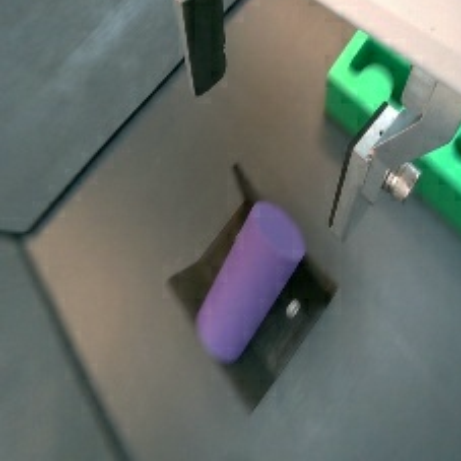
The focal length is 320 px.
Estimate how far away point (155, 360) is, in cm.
32.4
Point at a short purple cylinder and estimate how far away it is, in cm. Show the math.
Location: (269, 246)
Opposite edges: (221, 269), (275, 298)
Size in pixels = sqrt((275 - 221)**2 + (298 - 269)**2) = 61 px
Real size ~ 4.7 cm
Distance = focal length * real size / size in pixels = 320 * 4.7 / 61 = 24.7 cm
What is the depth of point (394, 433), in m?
0.279
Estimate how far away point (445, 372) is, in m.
0.285
